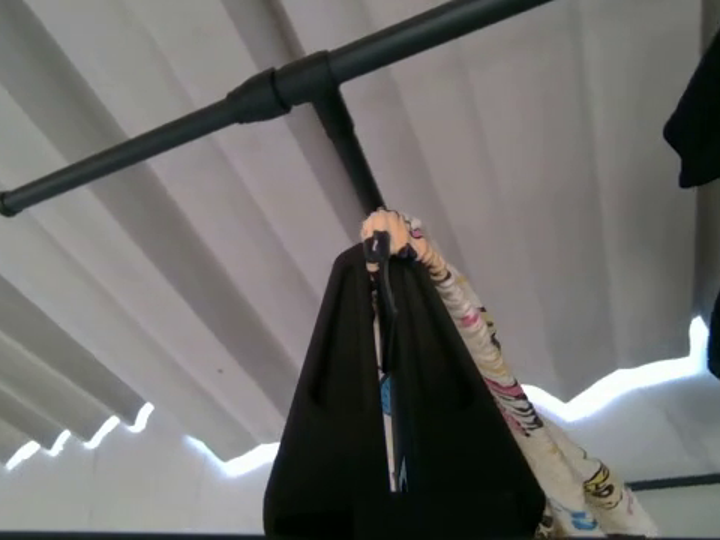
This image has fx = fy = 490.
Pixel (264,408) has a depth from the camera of 1.318 m.
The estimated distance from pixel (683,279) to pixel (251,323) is 0.931 m.
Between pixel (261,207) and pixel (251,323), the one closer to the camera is pixel (261,207).
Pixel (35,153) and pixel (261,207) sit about 0.381 m from each other.
